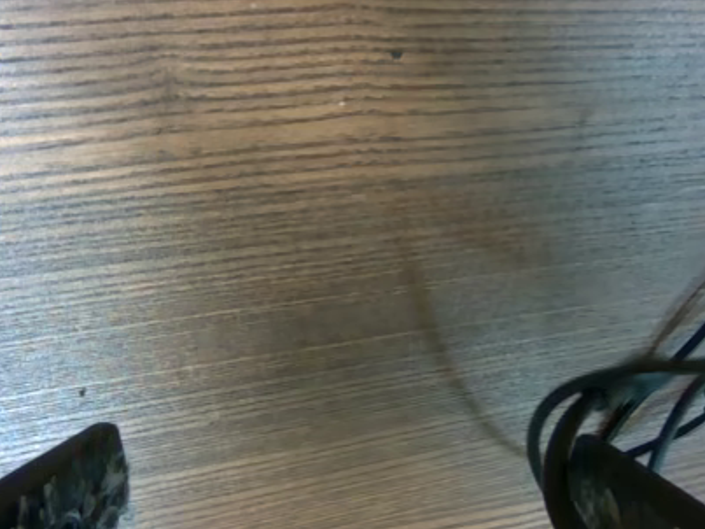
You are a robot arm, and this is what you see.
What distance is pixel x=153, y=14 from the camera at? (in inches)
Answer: 4.6 inches.
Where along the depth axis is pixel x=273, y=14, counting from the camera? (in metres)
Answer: Close to 0.122 metres.
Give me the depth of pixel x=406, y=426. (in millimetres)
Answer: It's roughly 176 millimetres from the lens.
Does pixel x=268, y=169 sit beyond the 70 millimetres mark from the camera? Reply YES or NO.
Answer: YES
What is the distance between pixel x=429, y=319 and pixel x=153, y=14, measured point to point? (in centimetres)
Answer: About 10.3 centimetres, straight-line.
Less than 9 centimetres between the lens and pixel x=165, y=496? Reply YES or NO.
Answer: NO
